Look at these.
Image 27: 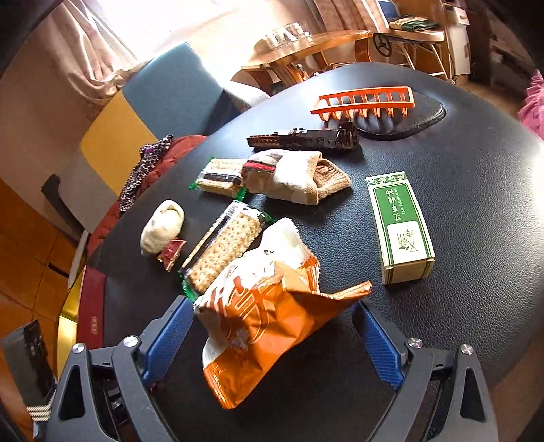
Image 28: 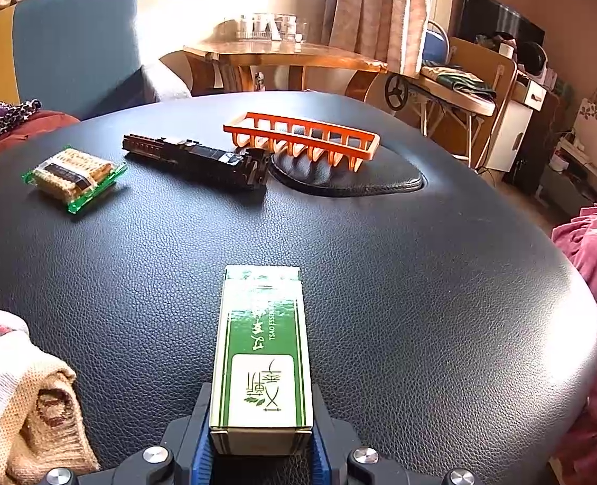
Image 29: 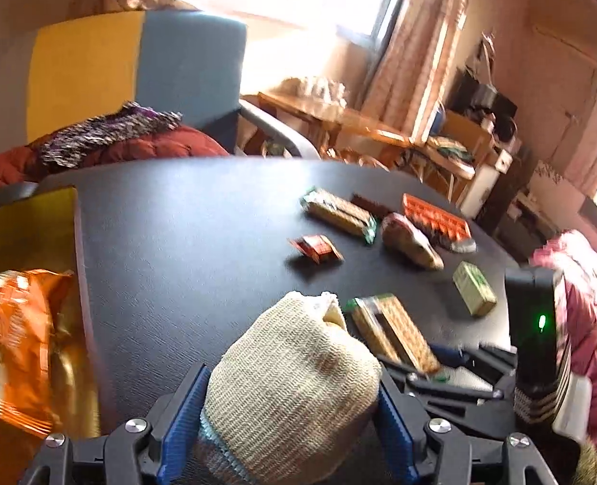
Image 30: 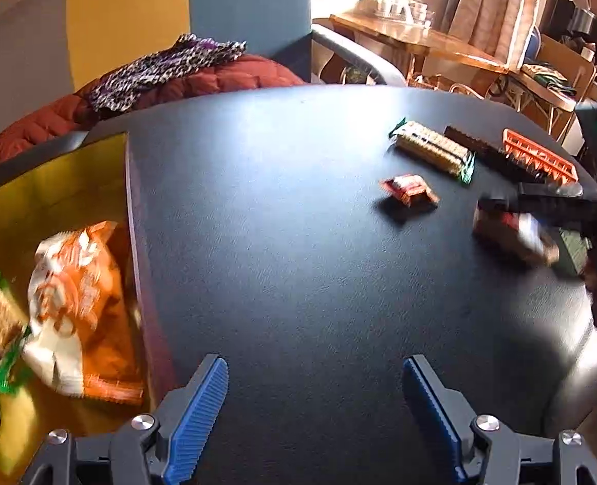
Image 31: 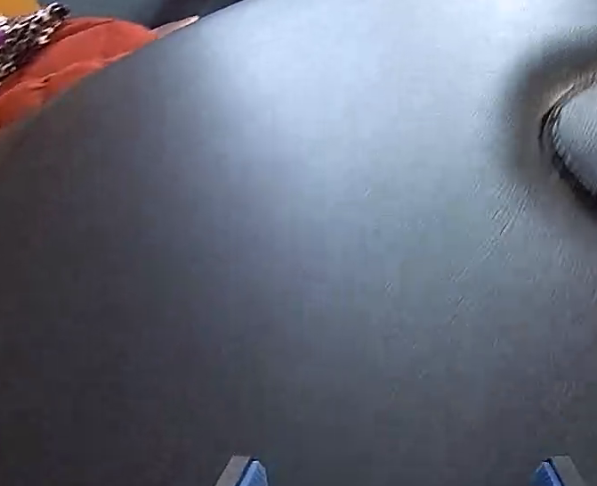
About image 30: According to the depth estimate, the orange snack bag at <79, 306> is 14 centimetres from the camera.
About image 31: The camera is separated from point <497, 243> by 17 centimetres.
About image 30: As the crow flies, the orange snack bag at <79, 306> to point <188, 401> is 11 centimetres.
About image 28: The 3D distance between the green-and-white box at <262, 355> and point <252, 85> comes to 88 centimetres.
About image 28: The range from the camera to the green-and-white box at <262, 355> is 10 centimetres.
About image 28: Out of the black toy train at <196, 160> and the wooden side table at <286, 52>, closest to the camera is the black toy train.
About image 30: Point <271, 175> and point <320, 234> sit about 9 centimetres from each other.
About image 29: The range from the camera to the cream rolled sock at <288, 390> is 9 centimetres.
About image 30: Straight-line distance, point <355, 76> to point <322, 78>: 16 centimetres.
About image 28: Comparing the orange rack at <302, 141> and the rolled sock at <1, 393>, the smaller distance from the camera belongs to the rolled sock.
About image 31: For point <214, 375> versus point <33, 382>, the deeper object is point <33, 382>.
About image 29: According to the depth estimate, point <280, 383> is 9 centimetres from the camera.
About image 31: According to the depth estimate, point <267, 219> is 21 centimetres from the camera.
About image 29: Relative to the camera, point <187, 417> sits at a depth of 8 centimetres.
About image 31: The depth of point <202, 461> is 15 centimetres.
